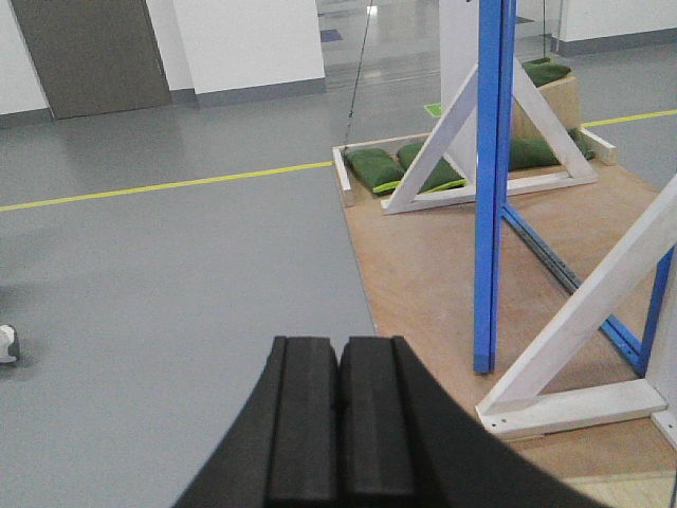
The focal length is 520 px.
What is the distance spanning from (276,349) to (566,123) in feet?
8.185

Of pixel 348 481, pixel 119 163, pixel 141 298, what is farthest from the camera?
pixel 119 163

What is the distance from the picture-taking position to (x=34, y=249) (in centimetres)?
222.3

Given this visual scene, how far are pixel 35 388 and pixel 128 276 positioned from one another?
0.551 meters

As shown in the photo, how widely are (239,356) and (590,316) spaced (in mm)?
909

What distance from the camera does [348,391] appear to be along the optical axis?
98mm

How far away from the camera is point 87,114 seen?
4.107 metres

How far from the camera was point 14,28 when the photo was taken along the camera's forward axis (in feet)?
12.368

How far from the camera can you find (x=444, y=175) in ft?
7.145

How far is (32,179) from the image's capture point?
118.09 inches

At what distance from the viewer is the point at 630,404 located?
1.113 meters

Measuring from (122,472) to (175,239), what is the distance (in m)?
1.108

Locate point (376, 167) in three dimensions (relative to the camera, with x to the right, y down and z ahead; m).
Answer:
(0.167, -0.305, 2.292)

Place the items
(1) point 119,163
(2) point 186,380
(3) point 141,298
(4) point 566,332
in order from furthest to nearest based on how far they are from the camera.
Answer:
(1) point 119,163 > (3) point 141,298 > (2) point 186,380 > (4) point 566,332

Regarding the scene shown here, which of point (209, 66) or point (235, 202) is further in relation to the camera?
point (209, 66)

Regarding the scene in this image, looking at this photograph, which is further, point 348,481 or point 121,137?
point 121,137

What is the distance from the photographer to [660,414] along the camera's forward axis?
3.621 ft

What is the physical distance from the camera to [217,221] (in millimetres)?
2246

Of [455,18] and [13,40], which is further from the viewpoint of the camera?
[13,40]

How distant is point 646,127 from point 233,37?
2647 millimetres

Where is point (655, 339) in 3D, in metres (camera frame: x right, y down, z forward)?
(0.674, 0.217, 1.122)

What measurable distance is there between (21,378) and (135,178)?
150.6 centimetres

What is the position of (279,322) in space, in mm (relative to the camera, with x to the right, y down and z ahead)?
(-176, 258, 1591)
